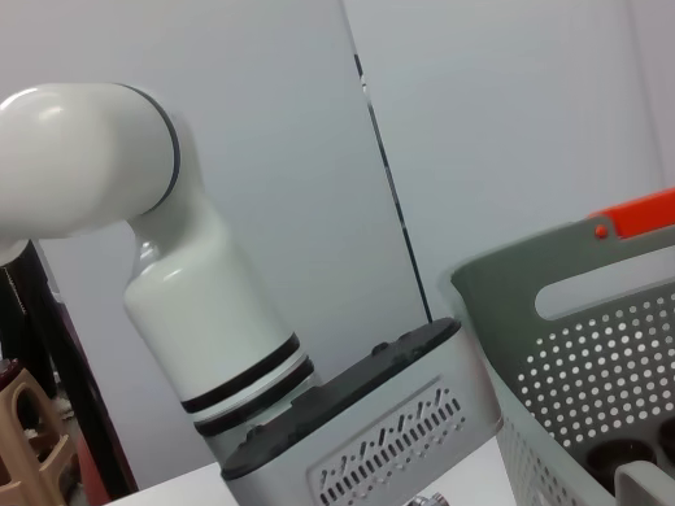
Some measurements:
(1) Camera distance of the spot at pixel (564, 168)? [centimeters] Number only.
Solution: 87.2
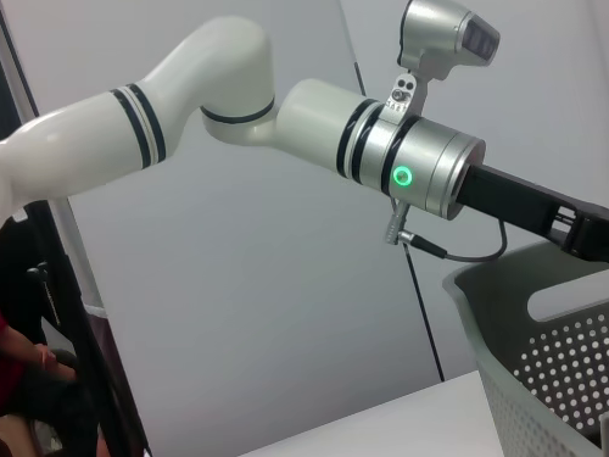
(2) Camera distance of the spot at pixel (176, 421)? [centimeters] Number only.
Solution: 96.5
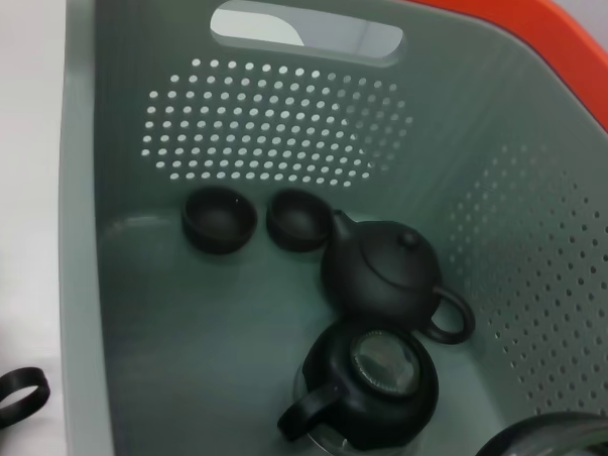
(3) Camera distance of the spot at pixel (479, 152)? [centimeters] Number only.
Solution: 39.8
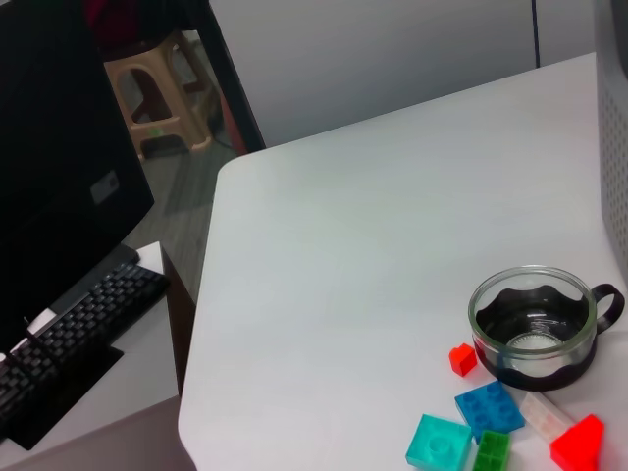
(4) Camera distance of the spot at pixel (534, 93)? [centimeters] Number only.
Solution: 65.2
